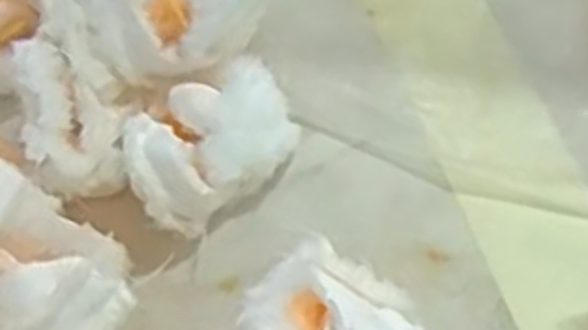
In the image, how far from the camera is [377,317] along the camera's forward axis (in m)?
0.316

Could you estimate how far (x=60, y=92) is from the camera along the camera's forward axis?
0.341m

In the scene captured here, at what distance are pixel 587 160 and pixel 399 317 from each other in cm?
8.9

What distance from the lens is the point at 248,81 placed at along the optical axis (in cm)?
35.4

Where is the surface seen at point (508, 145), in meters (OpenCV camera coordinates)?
(0.074, -0.007, 0.366)

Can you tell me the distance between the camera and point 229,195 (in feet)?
1.163

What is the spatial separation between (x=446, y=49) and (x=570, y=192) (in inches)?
2.87

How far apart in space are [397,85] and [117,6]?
103 millimetres

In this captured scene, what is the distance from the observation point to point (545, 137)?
365 millimetres

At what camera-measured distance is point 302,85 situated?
0.382 meters

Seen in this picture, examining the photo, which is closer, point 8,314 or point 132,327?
point 8,314

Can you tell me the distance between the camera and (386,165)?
37.3cm

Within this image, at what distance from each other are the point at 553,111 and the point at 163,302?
145 mm

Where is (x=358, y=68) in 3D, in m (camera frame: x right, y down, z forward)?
(0.023, -0.035, 0.389)

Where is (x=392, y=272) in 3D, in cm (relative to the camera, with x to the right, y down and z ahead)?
(3.2, 3.5, 35.2)

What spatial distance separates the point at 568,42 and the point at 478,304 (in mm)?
106

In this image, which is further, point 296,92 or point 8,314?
point 296,92

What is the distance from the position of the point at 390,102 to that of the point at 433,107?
0.015m

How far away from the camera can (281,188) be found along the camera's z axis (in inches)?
14.70

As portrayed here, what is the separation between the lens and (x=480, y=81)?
0.381 meters
